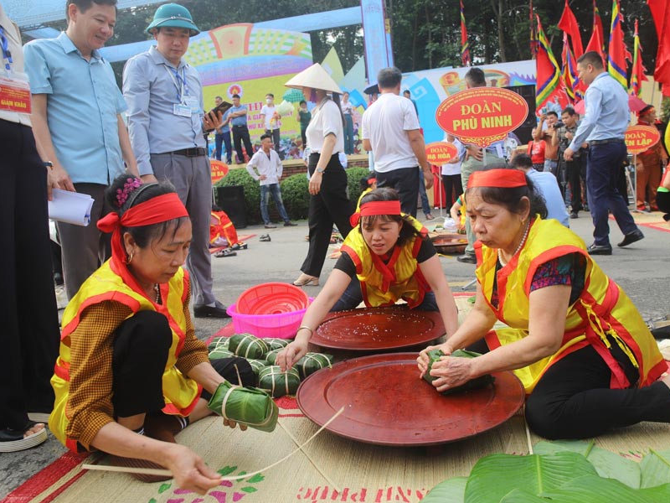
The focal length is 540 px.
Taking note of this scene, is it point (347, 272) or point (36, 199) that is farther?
point (347, 272)

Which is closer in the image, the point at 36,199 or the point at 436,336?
the point at 36,199

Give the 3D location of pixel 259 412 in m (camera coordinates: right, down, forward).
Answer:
(-0.23, 0.49, 1.66)

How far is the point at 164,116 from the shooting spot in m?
3.44

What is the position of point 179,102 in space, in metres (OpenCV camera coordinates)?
(-1.00, -0.96, 3.49)

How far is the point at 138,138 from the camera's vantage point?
3.34m

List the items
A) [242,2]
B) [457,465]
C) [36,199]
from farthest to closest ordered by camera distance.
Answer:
[242,2] → [36,199] → [457,465]

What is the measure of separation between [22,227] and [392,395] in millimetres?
1601

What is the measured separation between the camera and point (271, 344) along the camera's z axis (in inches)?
112

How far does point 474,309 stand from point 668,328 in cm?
128

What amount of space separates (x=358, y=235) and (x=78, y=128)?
1544mm

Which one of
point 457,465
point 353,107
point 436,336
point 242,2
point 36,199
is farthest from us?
point 242,2

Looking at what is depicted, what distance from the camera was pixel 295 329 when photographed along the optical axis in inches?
127

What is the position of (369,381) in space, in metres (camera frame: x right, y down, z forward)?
(0.14, 0.52, 2.18)

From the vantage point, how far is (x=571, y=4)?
19301mm

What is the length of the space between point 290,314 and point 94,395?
1.60 meters

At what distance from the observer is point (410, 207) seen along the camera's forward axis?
4.48m

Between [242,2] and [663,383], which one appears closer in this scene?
[663,383]

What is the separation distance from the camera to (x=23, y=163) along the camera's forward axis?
2133 mm

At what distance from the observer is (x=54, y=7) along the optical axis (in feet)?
55.9

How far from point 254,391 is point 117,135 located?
6.21ft

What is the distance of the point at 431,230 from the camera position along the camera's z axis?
755cm

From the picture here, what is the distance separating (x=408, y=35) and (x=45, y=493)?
2277 centimetres
